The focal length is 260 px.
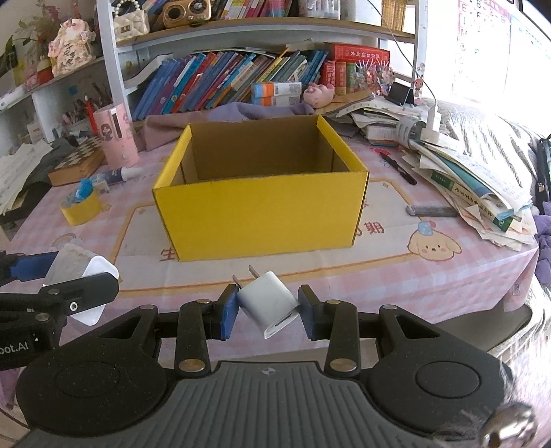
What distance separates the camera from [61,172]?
51.9 cm

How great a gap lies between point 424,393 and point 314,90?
77.2 cm

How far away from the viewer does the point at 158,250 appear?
35.4 centimetres

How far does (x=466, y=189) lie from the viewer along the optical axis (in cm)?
39.2

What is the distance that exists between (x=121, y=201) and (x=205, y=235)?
10.86 inches

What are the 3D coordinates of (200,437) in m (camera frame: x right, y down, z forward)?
(-0.012, 0.038, 0.035)

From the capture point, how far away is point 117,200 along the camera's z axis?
1.515 feet

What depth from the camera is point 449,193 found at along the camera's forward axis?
422 millimetres

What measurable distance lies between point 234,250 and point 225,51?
0.663m

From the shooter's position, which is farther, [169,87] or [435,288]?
[169,87]

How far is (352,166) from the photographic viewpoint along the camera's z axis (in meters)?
0.303

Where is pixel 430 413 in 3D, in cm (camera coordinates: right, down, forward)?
(3.4, 3.8, 3.4)

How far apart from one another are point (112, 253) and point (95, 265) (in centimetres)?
26.3

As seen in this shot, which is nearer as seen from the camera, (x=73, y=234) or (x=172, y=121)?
(x=73, y=234)

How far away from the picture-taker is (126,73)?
655 mm

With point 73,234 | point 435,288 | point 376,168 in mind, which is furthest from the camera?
point 376,168

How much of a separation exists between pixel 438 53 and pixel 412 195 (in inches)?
38.83

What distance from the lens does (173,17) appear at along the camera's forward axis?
1.638 ft

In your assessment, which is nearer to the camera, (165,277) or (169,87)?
(165,277)

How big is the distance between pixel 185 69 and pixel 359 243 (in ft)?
2.361

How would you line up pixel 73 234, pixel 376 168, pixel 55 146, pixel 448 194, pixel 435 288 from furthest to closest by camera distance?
pixel 55 146 > pixel 376 168 > pixel 448 194 > pixel 73 234 > pixel 435 288

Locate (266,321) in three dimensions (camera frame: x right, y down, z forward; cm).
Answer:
(-0.1, 4.5, 12.2)

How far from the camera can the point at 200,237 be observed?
0.306m
